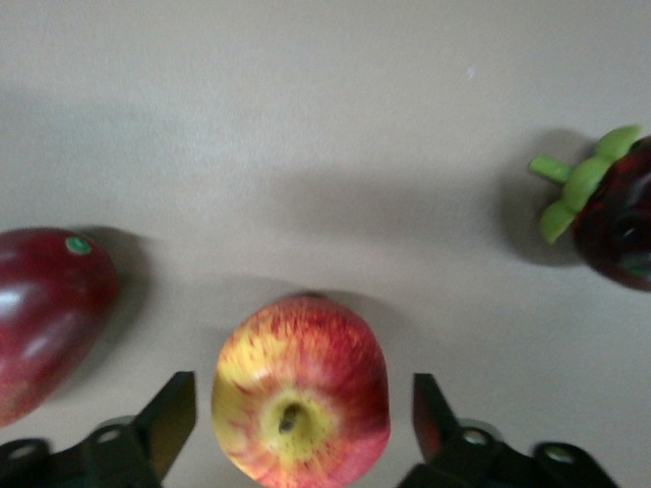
1. What depth would a depth sensor at the camera report for the pomegranate located at column 46, row 315?
Maybe 15.2 cm.
2. What depth would a depth sensor at the camera report for the point at column 453, row 424?
Maybe 11.7 cm.
3. What depth would a depth sensor at the camera report for the apple located at column 301, row 391?
Maybe 13.7 cm.
4. What depth would a depth sensor at the camera report for the plum located at column 615, row 214?
Maybe 14.4 cm.
5. What depth would a depth sensor at the camera report for the point at column 493, row 379?
Maybe 20.2 cm.
